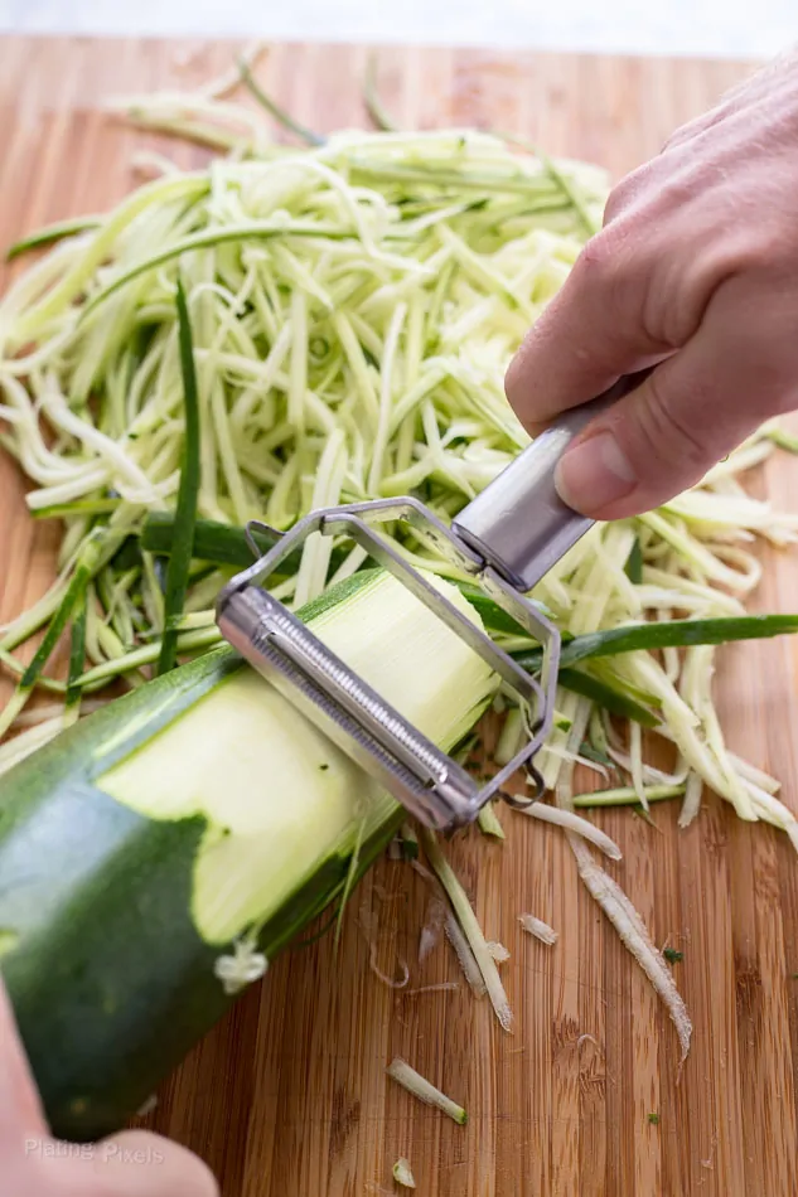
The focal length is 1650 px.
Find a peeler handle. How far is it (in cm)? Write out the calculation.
Position in the image: (533, 502)
Edges: (493, 567), (644, 371)
Span in the image = sqrt((644 - 493)**2 + (567 - 371)**2) = 247 px
Real span ~ 5.3 cm
Depth = focal length * real span / span in the image = 1650 * 5.3 / 247 = 35.4 cm
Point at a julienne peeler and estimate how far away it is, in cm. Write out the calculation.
Position in the image: (482, 553)
Edges: (330, 738), (637, 376)
Span in the image = sqrt((637 - 330)**2 + (738 - 376)**2) = 475 px
Real span ~ 10.2 cm
Depth = focal length * real span / span in the image = 1650 * 10.2 / 475 = 35.4 cm
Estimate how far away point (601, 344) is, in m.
0.35
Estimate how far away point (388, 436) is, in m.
0.46
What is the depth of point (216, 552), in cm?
44.5
